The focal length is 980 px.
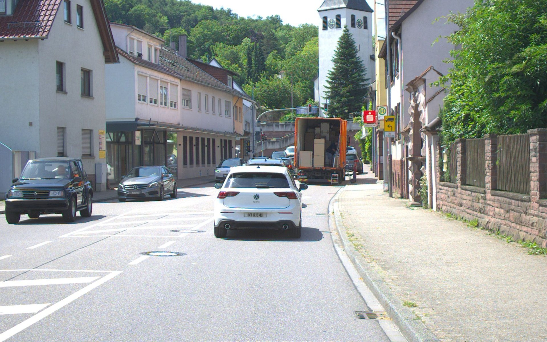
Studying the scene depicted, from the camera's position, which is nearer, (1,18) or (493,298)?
(493,298)

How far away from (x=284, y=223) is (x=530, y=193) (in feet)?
15.6

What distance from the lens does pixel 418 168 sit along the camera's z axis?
111 ft

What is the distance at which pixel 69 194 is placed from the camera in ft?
82.6

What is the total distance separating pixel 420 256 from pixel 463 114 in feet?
32.3

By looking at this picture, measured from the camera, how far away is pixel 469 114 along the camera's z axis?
2222cm

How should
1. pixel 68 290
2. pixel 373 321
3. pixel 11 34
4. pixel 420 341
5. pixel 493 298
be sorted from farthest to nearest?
pixel 11 34
pixel 68 290
pixel 493 298
pixel 373 321
pixel 420 341

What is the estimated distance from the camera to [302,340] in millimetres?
8504

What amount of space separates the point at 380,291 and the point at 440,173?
16.7 meters

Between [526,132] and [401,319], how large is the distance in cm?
1019

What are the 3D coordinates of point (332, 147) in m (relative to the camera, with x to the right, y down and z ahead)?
(3.53, -1.18, 56.86)

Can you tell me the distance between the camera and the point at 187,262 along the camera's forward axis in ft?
48.7

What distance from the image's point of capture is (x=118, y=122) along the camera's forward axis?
55.2m

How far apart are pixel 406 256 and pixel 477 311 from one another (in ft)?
17.8

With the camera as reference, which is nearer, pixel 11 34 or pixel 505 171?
pixel 505 171

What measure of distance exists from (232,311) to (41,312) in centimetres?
192

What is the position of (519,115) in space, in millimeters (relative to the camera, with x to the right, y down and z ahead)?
(4760, -994, 18772)

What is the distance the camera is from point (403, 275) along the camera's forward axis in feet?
41.1

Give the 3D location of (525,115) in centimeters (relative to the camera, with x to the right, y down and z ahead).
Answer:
(482, -98, 1850)

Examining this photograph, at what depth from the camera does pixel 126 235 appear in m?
19.7

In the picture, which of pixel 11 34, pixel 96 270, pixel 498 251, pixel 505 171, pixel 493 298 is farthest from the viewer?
pixel 11 34

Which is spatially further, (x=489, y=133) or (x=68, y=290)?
(x=489, y=133)

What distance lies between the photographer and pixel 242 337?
8.56 m
